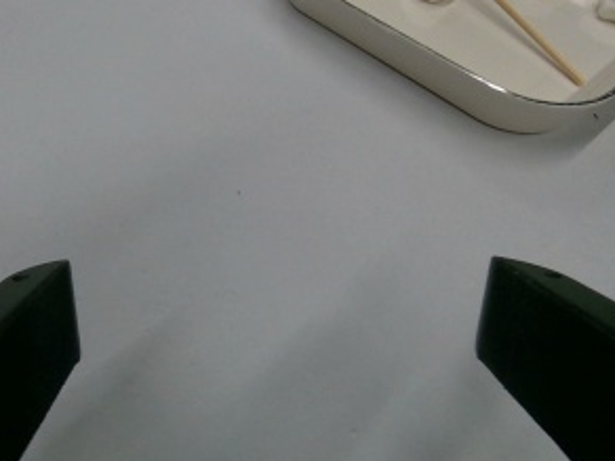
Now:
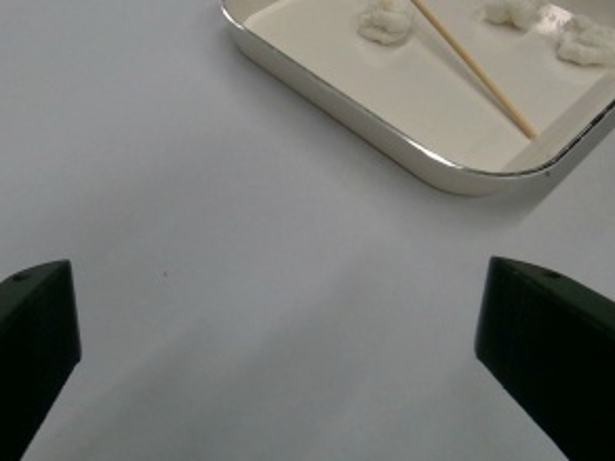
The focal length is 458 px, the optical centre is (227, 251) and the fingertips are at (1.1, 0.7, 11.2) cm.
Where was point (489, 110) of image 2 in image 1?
[539, 62]
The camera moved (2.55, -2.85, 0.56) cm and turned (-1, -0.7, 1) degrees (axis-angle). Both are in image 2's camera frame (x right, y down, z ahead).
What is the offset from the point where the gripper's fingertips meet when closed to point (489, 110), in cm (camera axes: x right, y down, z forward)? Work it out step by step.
Match in image 1: (539, 62)
Lens distortion: small
Corrected for the turn = (539, 62) rotated by (1, 0.7, -1) degrees = (546, 45)
Shift in y = 45 - 110 = -65 px
Pixels from centre = 45 - 251 = -206 px
Depth = (focal length * move down - pixels from centre * move ahead) / shift = (458 * (-2.85) - (-206) * 0.56) / (-65) = (-1305.3 - (-115.36)) / (-65) = -1189.94 / (-65) = 18.3 cm
Right of the camera ~ 10.6 cm
Down from the camera ~ -5.7 cm
Offset = (right, down, depth) - fingertips = (10.6, -5.7, 18.3) - (1.1, 0.7, 11.2) = (9.5, -6.4, 7.1) cm
Between the fingers? no
